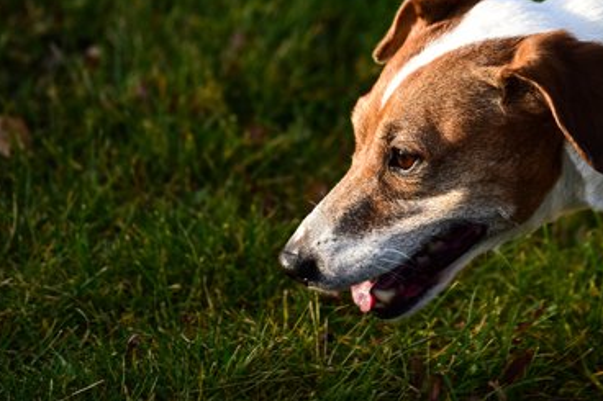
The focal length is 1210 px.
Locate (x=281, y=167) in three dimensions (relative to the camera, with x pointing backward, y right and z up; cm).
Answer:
(-430, -7, 12)

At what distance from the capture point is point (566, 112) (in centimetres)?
270

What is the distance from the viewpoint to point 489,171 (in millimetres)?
2956

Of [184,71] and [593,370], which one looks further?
[184,71]

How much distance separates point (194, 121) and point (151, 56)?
1.41ft

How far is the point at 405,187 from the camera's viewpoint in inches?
119

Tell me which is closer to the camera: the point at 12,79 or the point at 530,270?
the point at 530,270

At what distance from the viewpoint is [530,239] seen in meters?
3.91

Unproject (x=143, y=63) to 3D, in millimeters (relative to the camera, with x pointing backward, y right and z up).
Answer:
(-4664, -599, 524)

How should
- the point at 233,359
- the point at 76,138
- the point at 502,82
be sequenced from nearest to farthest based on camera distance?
the point at 502,82
the point at 233,359
the point at 76,138

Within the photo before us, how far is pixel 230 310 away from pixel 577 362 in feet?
3.41

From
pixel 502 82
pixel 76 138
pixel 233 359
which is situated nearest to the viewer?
pixel 502 82

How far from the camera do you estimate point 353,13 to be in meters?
4.87

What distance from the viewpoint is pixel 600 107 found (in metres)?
2.73

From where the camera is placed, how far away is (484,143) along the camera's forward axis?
293 cm

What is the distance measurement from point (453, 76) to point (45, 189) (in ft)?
5.68

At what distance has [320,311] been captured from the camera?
11.8ft

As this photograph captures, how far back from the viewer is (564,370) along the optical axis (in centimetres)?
345

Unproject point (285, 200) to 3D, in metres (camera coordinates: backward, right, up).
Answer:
(-4.17, -0.05, 0.00)

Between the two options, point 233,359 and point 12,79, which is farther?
point 12,79

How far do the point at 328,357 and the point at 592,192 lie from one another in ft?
2.96

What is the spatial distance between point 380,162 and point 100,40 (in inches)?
82.8

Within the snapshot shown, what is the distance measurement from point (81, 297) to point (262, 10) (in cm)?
164
